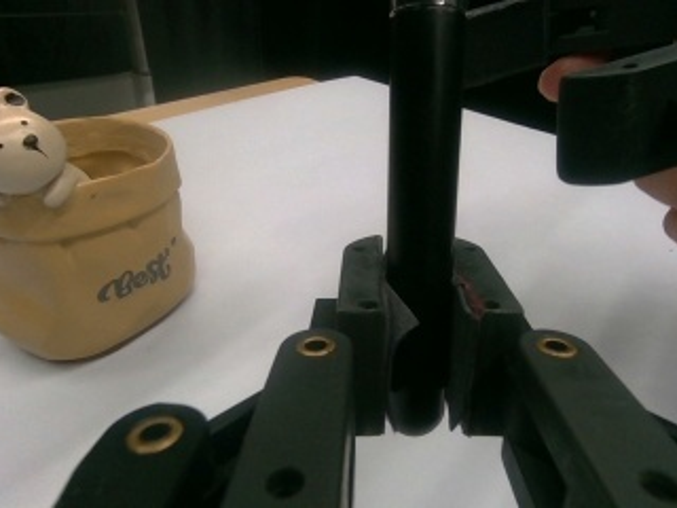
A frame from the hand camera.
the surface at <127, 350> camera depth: 20.4 cm
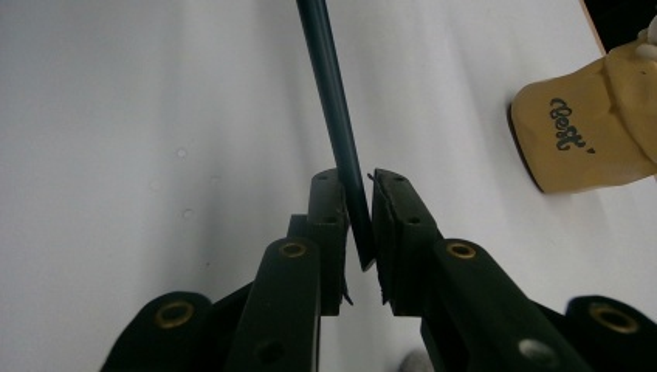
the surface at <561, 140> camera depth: 20.1 cm
